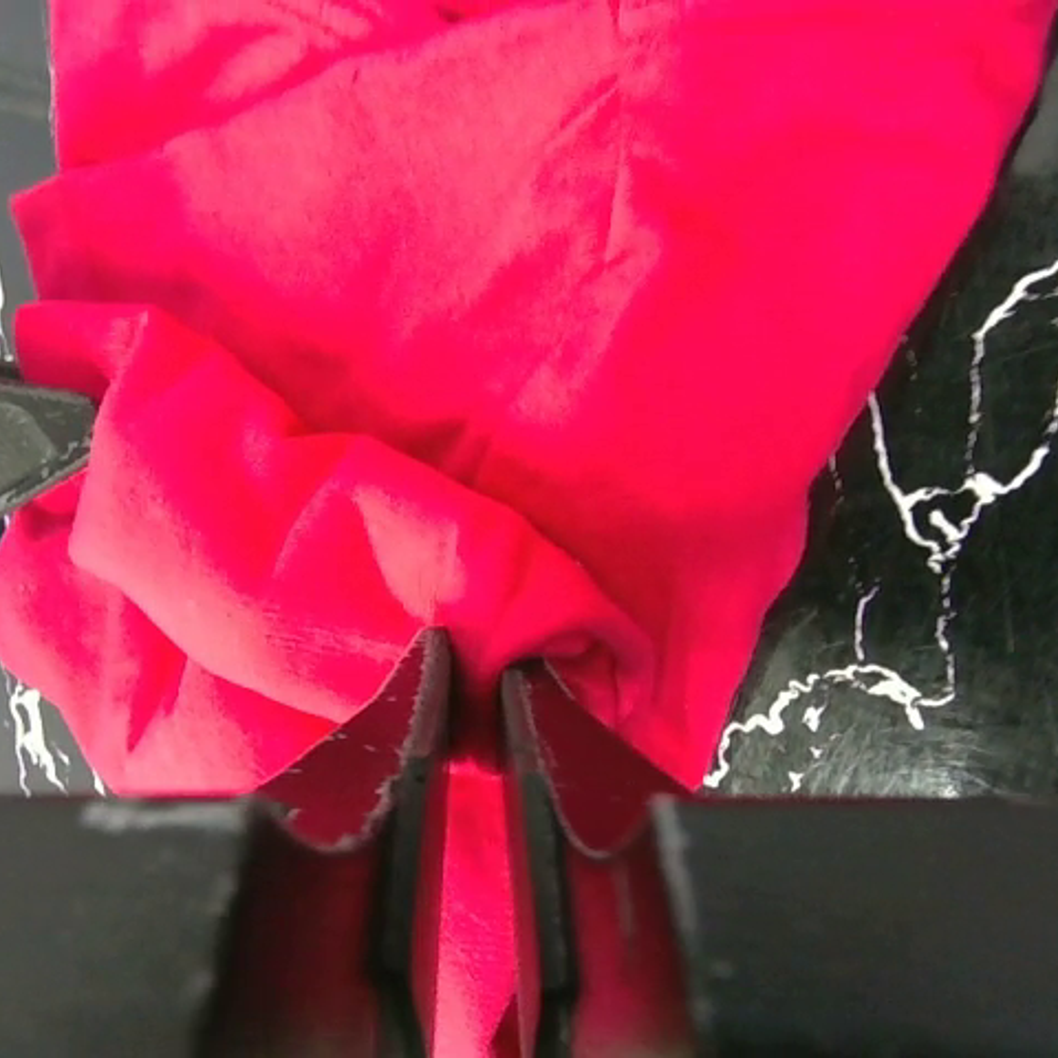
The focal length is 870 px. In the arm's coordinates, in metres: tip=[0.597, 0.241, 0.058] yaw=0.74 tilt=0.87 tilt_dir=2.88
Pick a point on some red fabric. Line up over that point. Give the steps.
Red fabric: at (481, 325)
Where the gripper would land: (580, 601)
Offset right in the image: about -0.013 m
Offset up in the image: about 0.057 m
Image right, in the arm's axes = (cos(yaw), sin(yaw)) = (cos(0.74), sin(0.74)) = (0.738, 0.674)
Image up, in the arm's axes = (-sin(yaw), cos(yaw)) = (-0.674, 0.738)
Move = offset right * image right + offset up * image up = -0.013 * (0.738, 0.674) + 0.057 * (-0.674, 0.738) = (-0.048, 0.033) m
New position = tip + move = (0.597, 0.241) + (-0.048, 0.033) = (0.549, 0.274) m
Length of the move = sqrt((-0.048)^2 + 0.033^2) = 0.058 m
Lined up to begin with (within 0.02 m)? 0.058 >= 0.02, so no
